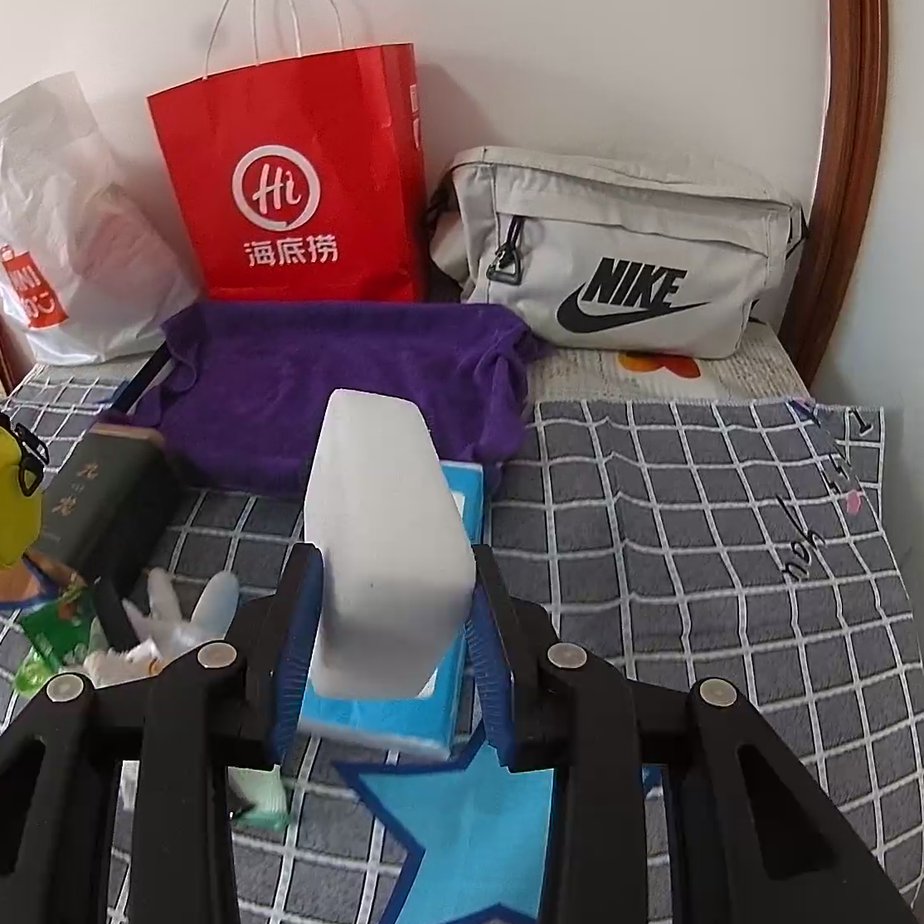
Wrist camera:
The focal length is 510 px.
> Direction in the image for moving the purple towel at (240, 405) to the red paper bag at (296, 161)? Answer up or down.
up
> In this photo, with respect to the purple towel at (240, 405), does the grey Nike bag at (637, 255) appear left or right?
right
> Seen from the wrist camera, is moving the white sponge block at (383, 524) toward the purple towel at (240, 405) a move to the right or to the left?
left
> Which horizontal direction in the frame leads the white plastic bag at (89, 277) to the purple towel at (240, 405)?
right
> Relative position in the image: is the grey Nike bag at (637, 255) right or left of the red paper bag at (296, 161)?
right
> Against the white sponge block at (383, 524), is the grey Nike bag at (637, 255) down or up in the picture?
up
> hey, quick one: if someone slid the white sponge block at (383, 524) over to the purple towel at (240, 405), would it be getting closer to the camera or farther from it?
farther
